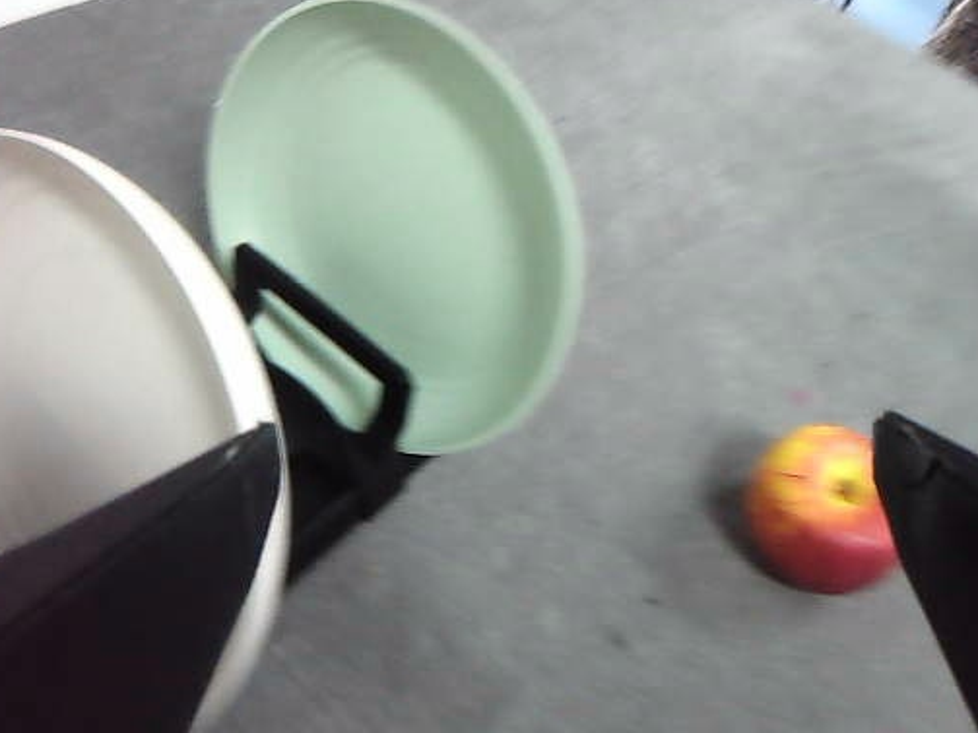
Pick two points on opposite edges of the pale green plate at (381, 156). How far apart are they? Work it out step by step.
Actual size: about 19.6 cm
Opposite edges: (249, 47), (558, 366)
Size in the image = sqrt((558 - 249)^2 + (366 - 47)^2) = 444 px
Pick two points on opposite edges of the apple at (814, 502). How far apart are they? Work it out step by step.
Actual size: about 7.4 cm
Opposite edges: (798, 429), (835, 592)
Size in the image = sqrt((835 - 798)^2 + (592 - 429)^2) = 167 px
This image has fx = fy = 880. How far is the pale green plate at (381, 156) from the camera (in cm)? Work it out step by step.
Depth = focal length * actual size / size in the image = 880 * 19.6 / 444 = 38.8 cm
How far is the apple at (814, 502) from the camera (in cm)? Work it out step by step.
Depth = focal length * actual size / size in the image = 880 * 7.4 / 167 = 39.0 cm
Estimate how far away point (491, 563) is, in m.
0.402
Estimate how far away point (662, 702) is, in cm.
37.5
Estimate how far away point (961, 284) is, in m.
0.608
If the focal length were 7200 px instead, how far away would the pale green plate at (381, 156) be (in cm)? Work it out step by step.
Depth = focal length * actual size / size in the image = 7200 * 19.6 / 444 = 317.8 cm
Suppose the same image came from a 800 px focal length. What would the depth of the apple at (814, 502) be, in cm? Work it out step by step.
Depth = focal length * actual size / size in the image = 800 * 7.4 / 167 = 35.4 cm
